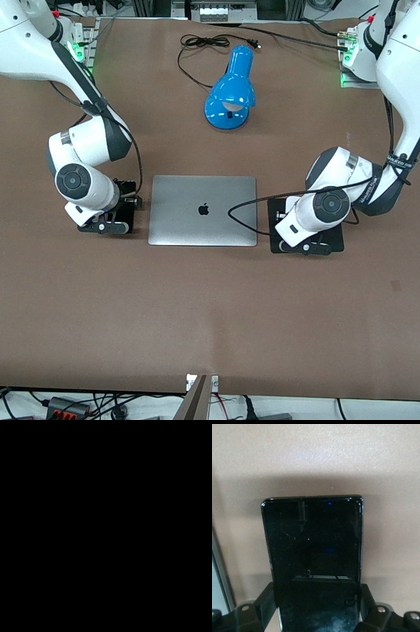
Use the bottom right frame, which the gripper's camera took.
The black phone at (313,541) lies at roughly 0.12 meters from the camera.
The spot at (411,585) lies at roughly 0.15 meters from the camera.
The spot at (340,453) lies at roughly 0.12 meters from the camera.
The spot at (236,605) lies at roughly 0.17 meters from the camera.
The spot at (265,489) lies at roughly 0.13 meters from the camera.
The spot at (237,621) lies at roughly 0.10 meters from the camera.
